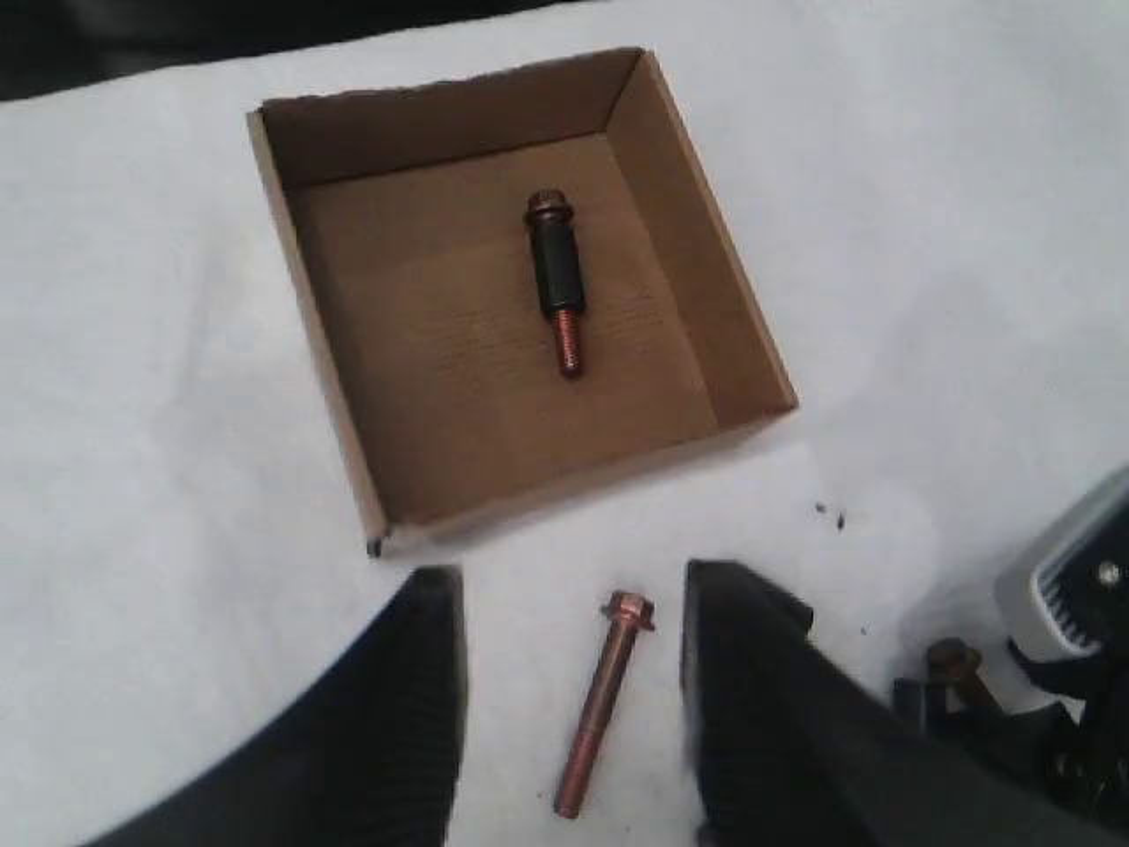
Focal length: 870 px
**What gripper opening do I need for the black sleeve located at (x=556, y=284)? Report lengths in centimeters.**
1.7 centimeters

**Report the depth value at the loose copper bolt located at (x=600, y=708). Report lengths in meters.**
0.295 meters

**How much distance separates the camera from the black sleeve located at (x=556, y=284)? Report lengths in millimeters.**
334 millimeters

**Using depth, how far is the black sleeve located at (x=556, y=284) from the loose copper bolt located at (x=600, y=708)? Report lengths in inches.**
6.0 inches

